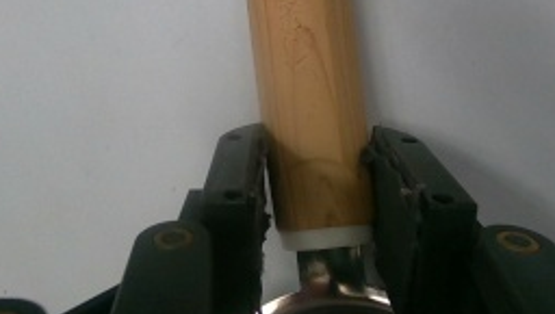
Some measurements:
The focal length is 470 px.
What's nearer the camera in this picture, point <20, 148> or point <321, 85>?
point <321, 85>
Point <50, 241> vs point <285, 120>, which is nearer the lens?
point <285, 120>
How far is point <285, 120> from point <20, 148>? Give it in inches. Number only.
3.6
I want to know how far point <183, 180> is from point <434, 66>. Give it in inches. Number only.
2.7
How far is it from point <378, 89> over to point <50, 241>? Give it in inches. Number only.
3.9
Tell me the distance between the camera and point <434, 66>. Give it in inches. Number only.
4.3
Point <378, 89> — depth? Give it in inches. Number only.
4.4
Point <183, 180> — depth? Give it in inches. Number only.
4.9
